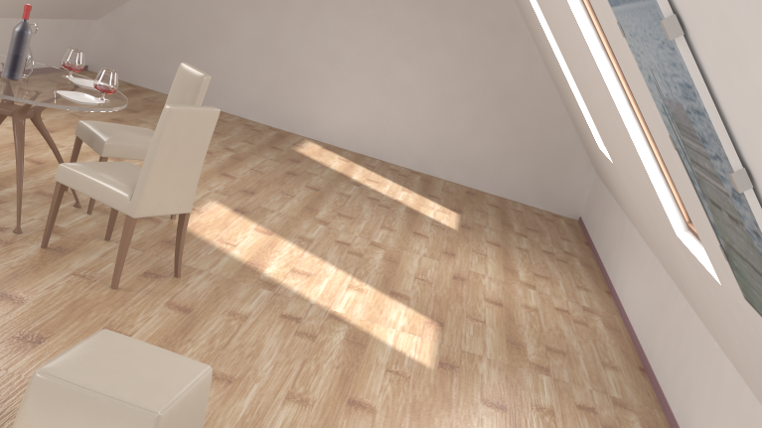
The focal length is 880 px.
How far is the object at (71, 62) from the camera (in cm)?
549.8
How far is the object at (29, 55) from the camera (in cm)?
509.7
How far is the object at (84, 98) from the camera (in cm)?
497.0
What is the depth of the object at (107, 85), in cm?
514.5
